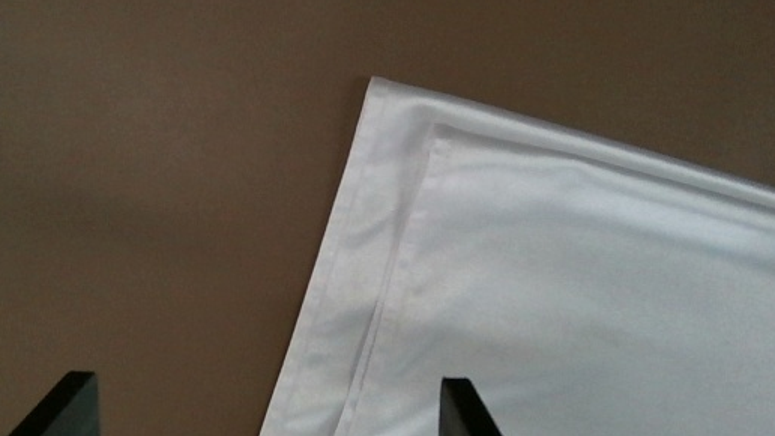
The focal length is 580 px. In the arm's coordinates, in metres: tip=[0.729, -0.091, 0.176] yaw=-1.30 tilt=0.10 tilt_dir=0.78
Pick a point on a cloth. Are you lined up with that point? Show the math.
Cloth: at (588, 275)
Spot straight below the gripper: (305, 290)
Gap right in the image ~ 0.164 m
Gap up in the image ~ 0.006 m
Image right, in the arm's axes = (cos(yaw), sin(yaw)) = (cos(-1.30), sin(-1.30)) = (0.267, -0.964)
Image up, in the arm's axes = (-sin(yaw), cos(yaw)) = (0.964, 0.267)
Move = gap right * image right + gap up * image up = 0.164 * (0.267, -0.964) + 0.006 * (0.964, 0.267) = (0.050, -0.156) m
Target = tip + move = (0.729, -0.091) + (0.050, -0.156) = (0.779, -0.247) m
Distance to move = sqrt(0.050**2 + (-0.156)**2) = 0.164 m
Lined up (within 0.02 m)? 0.164 >= 0.02, so no
